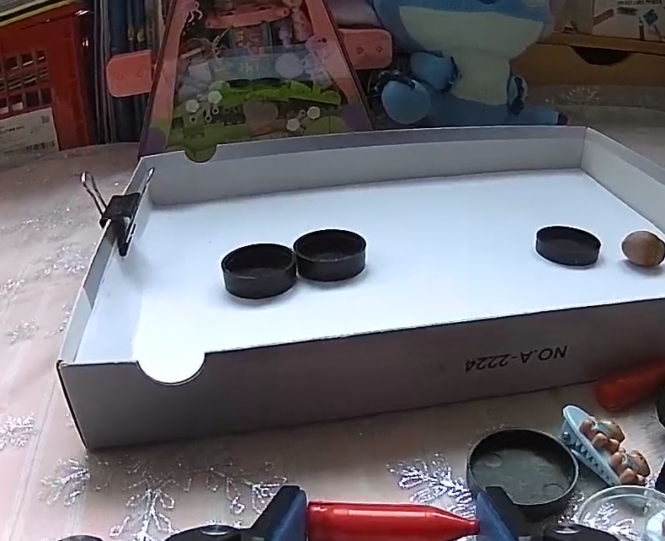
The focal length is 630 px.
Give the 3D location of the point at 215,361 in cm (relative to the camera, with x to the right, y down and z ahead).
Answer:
(-3.5, 2.6, 18.4)

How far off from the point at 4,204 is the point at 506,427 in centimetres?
39.4

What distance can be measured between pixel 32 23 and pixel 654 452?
0.55 meters

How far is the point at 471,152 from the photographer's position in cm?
41.0

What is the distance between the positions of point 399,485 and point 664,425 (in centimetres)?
9.7

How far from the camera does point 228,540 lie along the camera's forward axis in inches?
3.89

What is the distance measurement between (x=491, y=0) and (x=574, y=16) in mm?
205

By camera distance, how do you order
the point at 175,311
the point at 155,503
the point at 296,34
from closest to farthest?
the point at 155,503 < the point at 175,311 < the point at 296,34

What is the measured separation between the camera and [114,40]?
0.53 metres

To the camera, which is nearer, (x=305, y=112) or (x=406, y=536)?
(x=406, y=536)

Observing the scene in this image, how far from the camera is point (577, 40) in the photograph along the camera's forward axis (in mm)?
584

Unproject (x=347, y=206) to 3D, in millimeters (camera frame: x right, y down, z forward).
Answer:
(8, -37, 368)

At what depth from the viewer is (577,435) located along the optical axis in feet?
0.57

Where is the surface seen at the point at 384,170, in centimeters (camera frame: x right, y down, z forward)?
(3.3, -6.5, 40.4)

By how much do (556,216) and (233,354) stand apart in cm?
23.8

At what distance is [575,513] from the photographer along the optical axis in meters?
0.16

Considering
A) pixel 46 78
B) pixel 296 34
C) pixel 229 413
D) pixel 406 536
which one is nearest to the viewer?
pixel 406 536

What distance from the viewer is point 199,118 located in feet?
1.55

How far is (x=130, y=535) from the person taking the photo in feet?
0.54

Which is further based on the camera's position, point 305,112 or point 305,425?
point 305,112

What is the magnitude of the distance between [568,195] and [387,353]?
23.9cm

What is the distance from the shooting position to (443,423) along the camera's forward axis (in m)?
0.20

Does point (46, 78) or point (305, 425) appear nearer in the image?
point (305, 425)
